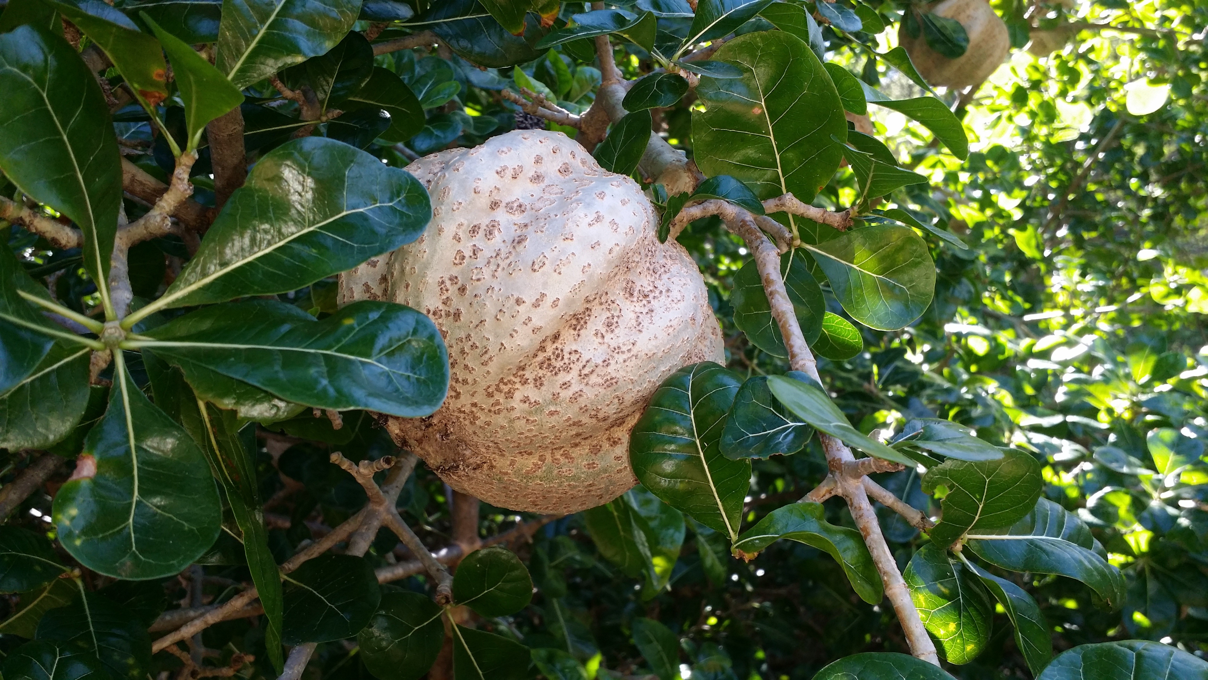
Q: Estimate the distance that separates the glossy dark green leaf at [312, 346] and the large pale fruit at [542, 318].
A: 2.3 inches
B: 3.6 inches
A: A
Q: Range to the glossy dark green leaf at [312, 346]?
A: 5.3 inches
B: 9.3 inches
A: B
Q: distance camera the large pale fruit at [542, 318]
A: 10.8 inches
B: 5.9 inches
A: A
